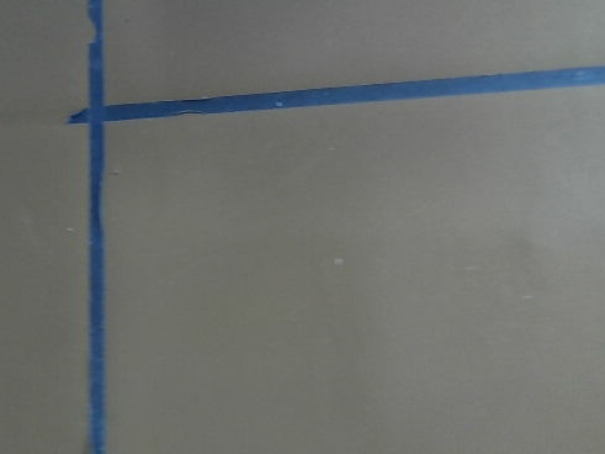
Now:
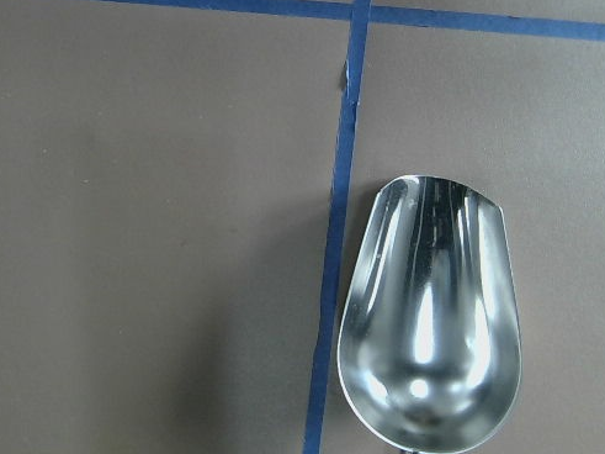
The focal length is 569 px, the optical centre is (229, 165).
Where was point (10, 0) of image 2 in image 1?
[404, 107]
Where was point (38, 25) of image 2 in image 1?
[442, 128]
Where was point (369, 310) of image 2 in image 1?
out of view
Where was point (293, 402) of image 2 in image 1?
out of view
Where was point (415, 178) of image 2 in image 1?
out of view
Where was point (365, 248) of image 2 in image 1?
out of view
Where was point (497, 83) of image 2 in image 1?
out of view
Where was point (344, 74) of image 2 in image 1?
out of view
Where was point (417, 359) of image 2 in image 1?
out of view
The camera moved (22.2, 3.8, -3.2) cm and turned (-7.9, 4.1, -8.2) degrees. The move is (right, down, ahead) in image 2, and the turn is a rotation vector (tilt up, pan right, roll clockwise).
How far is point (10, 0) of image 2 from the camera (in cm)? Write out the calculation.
Match in image 1: (404, 107)
Lens distortion: small
With the camera's turn undone = (404, 107) rotated by (7.9, -4.1, 8.2) degrees = (376, 51)
Parallax in x = 376 − 10 = 366 px
Pixels from centre = 376 − 229 = 147 px
Depth = (focal length × move right − pixels from centre × move ahead) ÷ parallax = (569 × 22.2 − 147 × (-3.2)) ÷ 366 = (12631.8 − (-470.4)) ÷ 366 = 13102.2 ÷ 366 = 35.8 cm
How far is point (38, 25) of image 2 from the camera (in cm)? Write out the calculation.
Match in image 1: (442, 128)
Lens distortion: small
With the camera's turn undone = (442, 128) rotated by (7.9, -4.1, 8.2) degrees = (408, 78)
Parallax in x = 408 − 38 = 370 px
Pixels from centre = 408 − 229 = 179 px
Depth = (focal length × move right − pixels from centre × move ahead) ÷ parallax = (569 × 22.2 − 179 × (-3.2)) ÷ 370 = (12631.8 − (-572.8)) ÷ 370 = 13204.6 ÷ 370 = 35.7 cm
